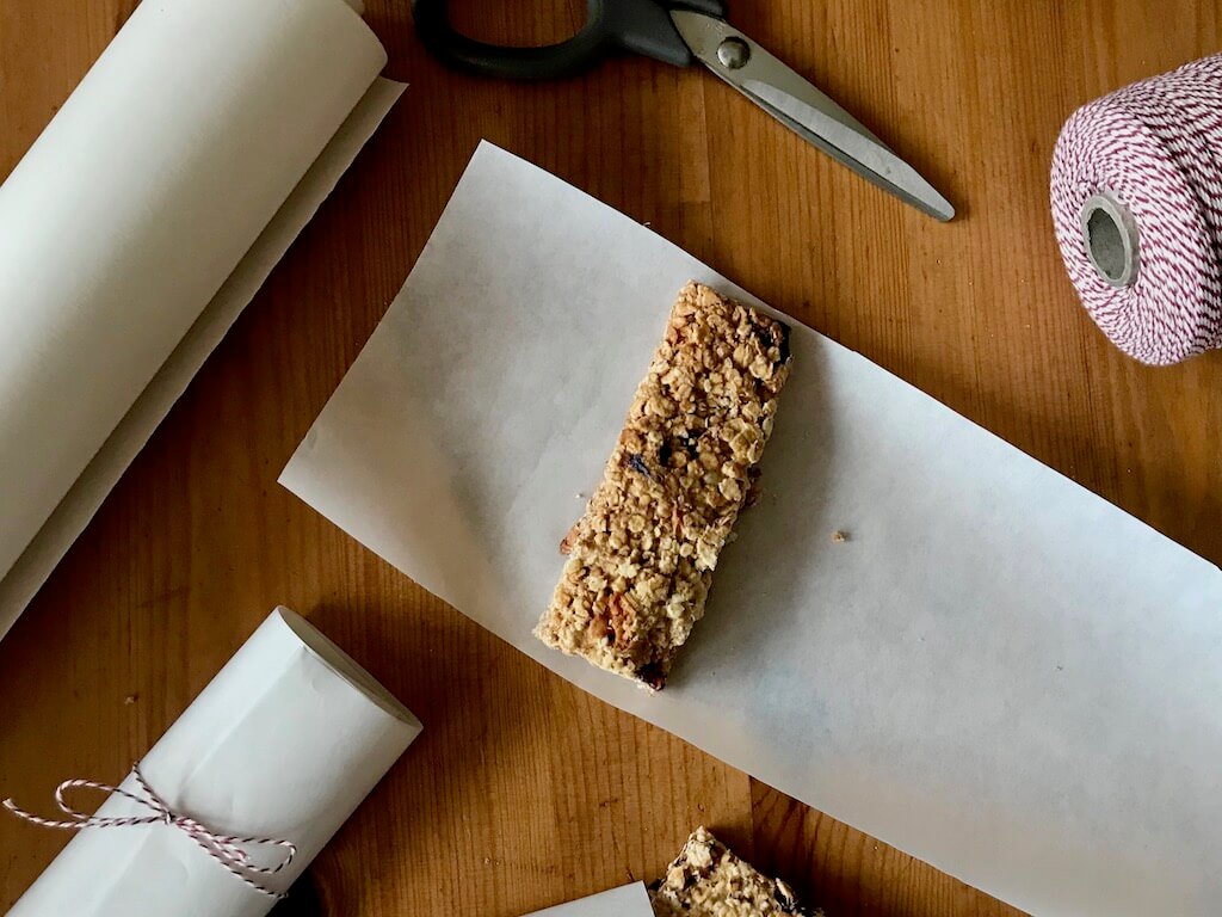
[request] Guess how far the metal spool core is from the lens. In cm, please. Use a full sentence.
[reply] The z-distance from the camera to the metal spool core is 39.8 cm.
[request] At what distance from the camera does the scissor blade appear, in cm? Use a full sentence.
[reply] The scene depth at the scissor blade is 41.6 cm.
[request] Pixel (38, 266) — depth, in cm? Use a full sentence.
[reply] The camera sees pixel (38, 266) at a depth of 37.5 cm.
[request] What is the distance between the camera and pixel (362, 124), in cm? Use a full sentence.
[reply] Pixel (362, 124) is at a depth of 41.4 cm.
[request] Compute the depth of pixel (246, 392) in camera coordinates. In cm, please. Use a full sentence.
[reply] The photo places pixel (246, 392) at a depth of 41.9 cm.
[request] So how far away from us is pixel (321, 121) in this picture, in cm? Use a full sentence.
[reply] The distance between the camera and pixel (321, 121) comes out to 39.7 cm.
